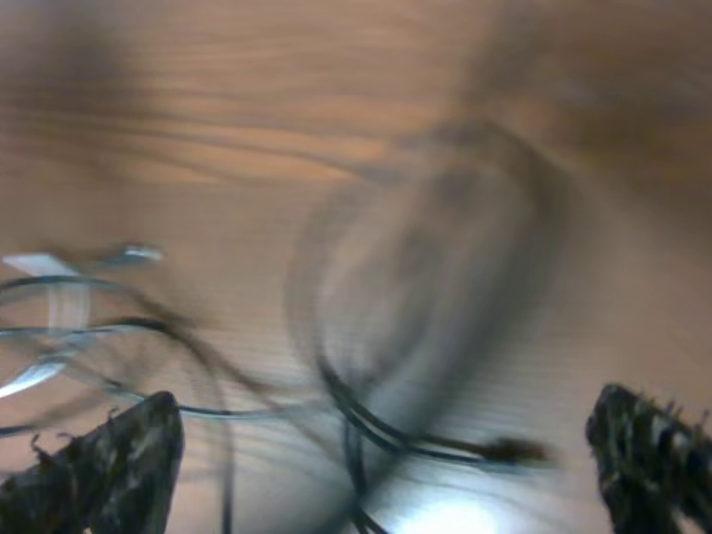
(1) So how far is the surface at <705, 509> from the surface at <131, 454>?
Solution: The estimated distance from the surface at <131, 454> to the surface at <705, 509> is 8.6 centimeters.
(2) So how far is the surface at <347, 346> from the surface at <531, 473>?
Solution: The estimated distance from the surface at <531, 473> to the surface at <347, 346> is 11.9 centimeters.
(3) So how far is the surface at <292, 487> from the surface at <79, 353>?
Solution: The estimated distance from the surface at <79, 353> to the surface at <292, 487> is 19.2 centimeters.
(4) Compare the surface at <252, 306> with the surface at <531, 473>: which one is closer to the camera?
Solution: The nearer to the camera, of the surface at <252, 306> and the surface at <531, 473>, is the surface at <531, 473>.
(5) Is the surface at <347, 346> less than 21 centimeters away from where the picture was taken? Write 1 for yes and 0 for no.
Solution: 0
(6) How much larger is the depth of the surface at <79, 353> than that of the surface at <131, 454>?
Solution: The distance from the camera to the surface at <79, 353> exceeds that to the surface at <131, 454> by 28.0 centimeters.
